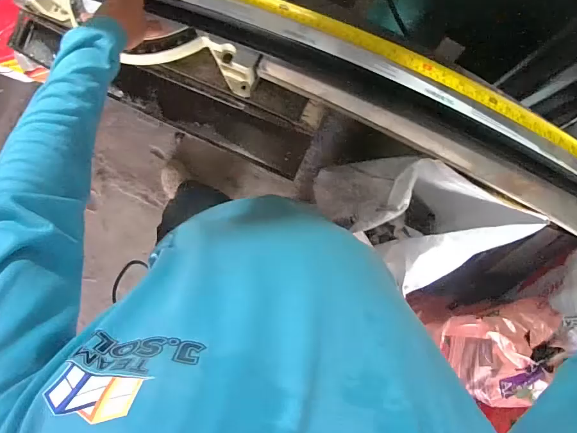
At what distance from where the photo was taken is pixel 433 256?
0.749 metres

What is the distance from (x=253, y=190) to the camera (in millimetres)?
1466

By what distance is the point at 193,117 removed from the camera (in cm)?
63.3

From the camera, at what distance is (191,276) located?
1.084 ft

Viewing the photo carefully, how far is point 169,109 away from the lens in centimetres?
64.5

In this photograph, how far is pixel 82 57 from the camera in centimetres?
34.6

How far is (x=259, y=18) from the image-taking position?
474mm

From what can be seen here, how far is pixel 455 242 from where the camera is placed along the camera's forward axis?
2.347ft
